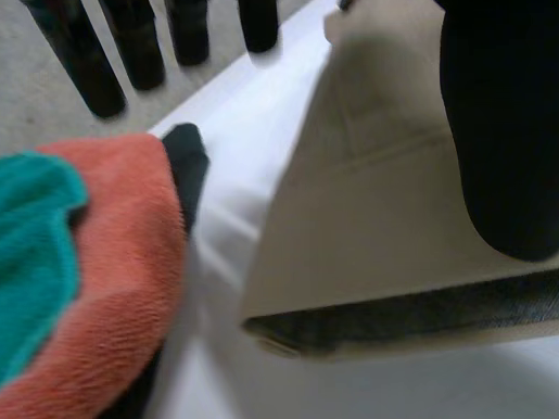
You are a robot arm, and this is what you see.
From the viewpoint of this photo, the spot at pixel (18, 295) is 7.6 in away.
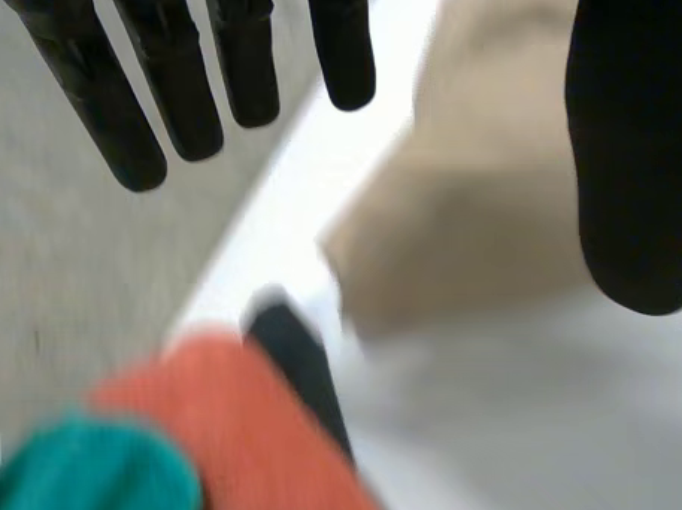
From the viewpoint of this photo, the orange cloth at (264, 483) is 8.5 in away.
